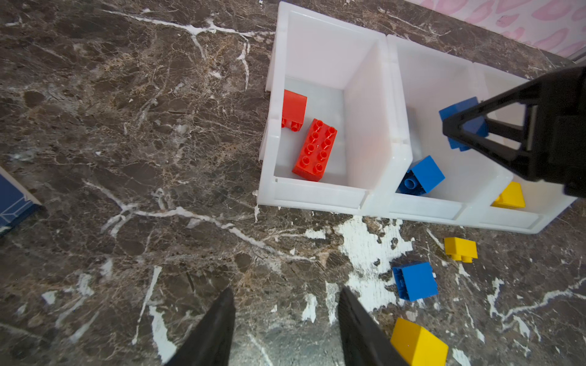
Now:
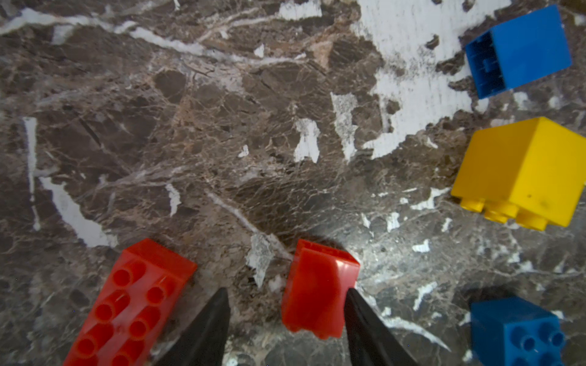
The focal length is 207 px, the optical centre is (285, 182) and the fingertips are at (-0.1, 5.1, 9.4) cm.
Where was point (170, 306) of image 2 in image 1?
out of view
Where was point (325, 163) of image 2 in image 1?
[318, 324]
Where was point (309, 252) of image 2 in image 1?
out of view
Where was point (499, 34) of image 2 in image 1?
[405, 272]
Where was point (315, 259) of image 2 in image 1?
out of view
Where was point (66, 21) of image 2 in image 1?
[198, 217]
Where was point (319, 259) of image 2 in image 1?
out of view
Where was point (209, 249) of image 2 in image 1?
out of view
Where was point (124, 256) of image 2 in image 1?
out of view
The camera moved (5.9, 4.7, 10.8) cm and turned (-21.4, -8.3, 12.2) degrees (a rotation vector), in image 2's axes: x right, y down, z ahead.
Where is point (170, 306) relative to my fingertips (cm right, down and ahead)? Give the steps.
Same point in image 1: out of view, so can't triangulate
Depth by eye: about 9.7 cm
Right of the camera: about -5.4 cm
Down from the camera: about 5.5 cm
Offset = (right, down, depth) - fingertips = (-5.4, 5.5, 9.7) - (-0.1, 5.1, 9.4) = (-5.3, 0.4, 0.3) cm
Would the fingertips close on that exact spot? no
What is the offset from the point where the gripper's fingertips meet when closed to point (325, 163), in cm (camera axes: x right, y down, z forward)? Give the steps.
Same point in image 1: (318, 324)
Lens distortion: small, but non-square pixels can throw off triangulation
Depth by eye: about 11.8 cm
Right of the camera = (x - centre x) * depth / focal length = (325 - 285) * 11.8 / 207 = 2.3 cm
Down from the camera = (y - centre y) * depth / focal length = (163 - 182) * 11.8 / 207 = -1.1 cm
Offset = (right, down, depth) - fingertips = (2.3, -1.1, 11.8) - (-0.1, 5.1, 9.4) = (2.4, -6.2, 2.4) cm
Would the fingertips close on that exact spot? no
